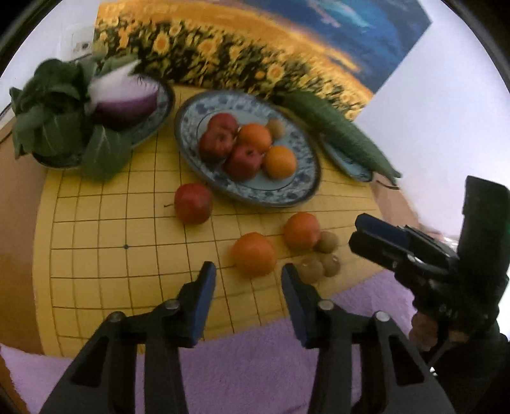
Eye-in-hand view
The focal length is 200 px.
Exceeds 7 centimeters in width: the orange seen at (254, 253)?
no
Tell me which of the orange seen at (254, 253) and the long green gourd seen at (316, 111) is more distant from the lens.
the long green gourd
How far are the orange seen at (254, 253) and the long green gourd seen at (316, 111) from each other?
22.1 centimeters
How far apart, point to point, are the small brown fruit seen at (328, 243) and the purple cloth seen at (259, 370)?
13.3 centimeters
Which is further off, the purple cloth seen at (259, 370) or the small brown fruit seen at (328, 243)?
the small brown fruit
